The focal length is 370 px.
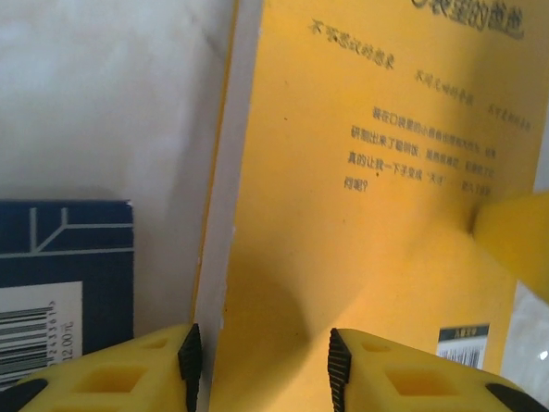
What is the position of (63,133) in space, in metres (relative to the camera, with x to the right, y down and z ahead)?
(-0.047, -0.016, 0.079)

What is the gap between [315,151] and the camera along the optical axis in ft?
0.32

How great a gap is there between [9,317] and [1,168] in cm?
3.1

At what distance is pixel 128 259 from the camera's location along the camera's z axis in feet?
0.27

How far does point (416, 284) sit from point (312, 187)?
5.4cm

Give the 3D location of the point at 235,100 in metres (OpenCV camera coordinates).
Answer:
(-0.010, -0.027, 0.092)

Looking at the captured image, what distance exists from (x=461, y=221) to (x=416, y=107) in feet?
0.15

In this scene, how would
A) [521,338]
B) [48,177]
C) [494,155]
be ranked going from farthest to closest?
1. [521,338]
2. [494,155]
3. [48,177]

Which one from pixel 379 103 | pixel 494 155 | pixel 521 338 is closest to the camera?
pixel 379 103

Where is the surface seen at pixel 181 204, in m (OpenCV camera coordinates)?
(-0.024, 0.000, 0.095)

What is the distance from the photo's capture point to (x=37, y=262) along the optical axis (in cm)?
7.3

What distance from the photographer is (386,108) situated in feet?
0.35

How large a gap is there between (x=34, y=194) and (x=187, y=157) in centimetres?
3.6

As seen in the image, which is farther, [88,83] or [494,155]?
[494,155]

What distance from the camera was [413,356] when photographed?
74 mm

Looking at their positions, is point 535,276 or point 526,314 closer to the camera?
point 535,276

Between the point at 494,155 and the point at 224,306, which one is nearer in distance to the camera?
the point at 224,306

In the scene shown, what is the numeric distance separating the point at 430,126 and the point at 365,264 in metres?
0.05

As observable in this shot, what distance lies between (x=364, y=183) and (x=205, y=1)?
6.5 cm

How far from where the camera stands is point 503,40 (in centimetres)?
13.4

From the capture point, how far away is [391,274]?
11.5 centimetres

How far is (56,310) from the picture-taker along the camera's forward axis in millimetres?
76

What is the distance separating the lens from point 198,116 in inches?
3.73
